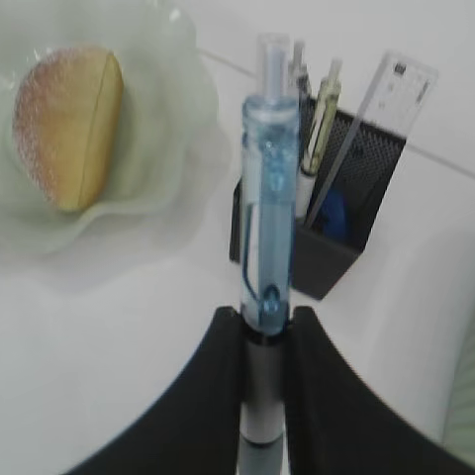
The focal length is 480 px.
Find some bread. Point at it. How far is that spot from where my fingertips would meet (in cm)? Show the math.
Where the fingertips would meet: at (261, 320), depth ≈ 12.1 cm
Bread: at (69, 96), depth ≈ 30.9 cm
Forward = object depth - fingertip depth = 30.9 - 12.1 = 18.8 cm
Right of the fingertips ≈ -12.3 cm
Down from the fingertips ≈ -10.2 cm
Distance = √(forward² + right² + down²) = √(18.8² + (-12.3)² + (-10.2)²) = 24.7 cm
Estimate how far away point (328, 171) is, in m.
0.290
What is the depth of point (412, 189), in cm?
37.5
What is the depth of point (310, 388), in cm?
8.1
